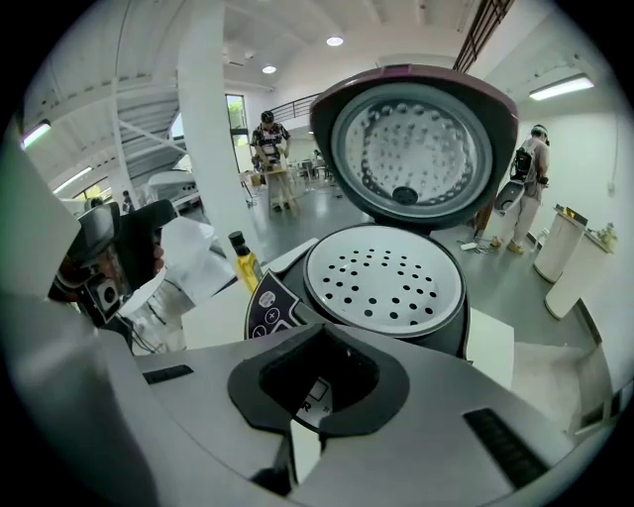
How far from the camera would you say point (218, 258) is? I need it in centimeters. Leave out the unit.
165.9
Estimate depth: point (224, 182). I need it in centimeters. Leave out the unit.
85.2
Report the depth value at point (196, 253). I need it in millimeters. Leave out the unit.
1005
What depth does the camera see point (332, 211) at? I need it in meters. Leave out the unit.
2.422
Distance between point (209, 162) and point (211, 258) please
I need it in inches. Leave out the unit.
54.2
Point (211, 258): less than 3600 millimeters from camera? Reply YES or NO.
YES.
